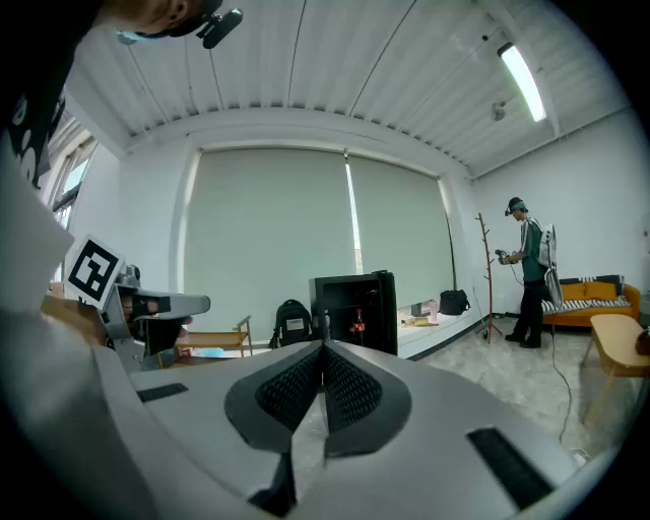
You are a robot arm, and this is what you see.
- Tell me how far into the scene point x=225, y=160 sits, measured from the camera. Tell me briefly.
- Somewhere near 130 cm.
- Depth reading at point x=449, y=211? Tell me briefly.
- It's 202 cm away.
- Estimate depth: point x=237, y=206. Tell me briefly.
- It's roughly 131 cm from the lens.
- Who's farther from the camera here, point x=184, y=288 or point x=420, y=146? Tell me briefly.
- It would be point x=420, y=146.
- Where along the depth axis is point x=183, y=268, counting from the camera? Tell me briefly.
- Maybe 113 cm.
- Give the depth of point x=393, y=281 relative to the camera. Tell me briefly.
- Looks like 74 cm.
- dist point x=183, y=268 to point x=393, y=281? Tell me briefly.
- Around 173 cm.
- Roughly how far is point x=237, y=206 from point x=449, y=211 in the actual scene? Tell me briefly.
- Just about 295 cm.
